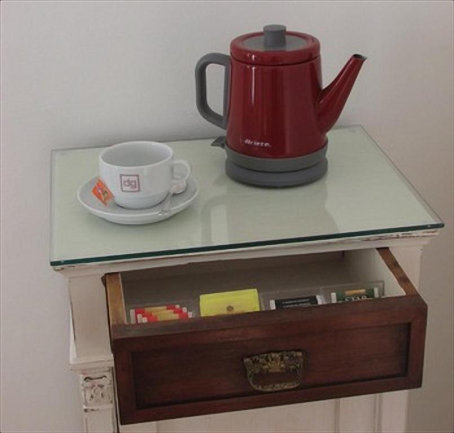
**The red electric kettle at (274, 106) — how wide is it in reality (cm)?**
20.8 centimetres.

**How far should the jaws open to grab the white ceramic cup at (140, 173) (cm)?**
8.3 centimetres.

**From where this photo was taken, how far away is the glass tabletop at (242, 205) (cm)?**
168.6 centimetres.

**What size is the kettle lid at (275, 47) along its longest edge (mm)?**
114 millimetres.

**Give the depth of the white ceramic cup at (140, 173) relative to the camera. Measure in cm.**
161.1 centimetres.

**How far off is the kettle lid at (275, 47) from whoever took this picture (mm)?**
1673 millimetres.

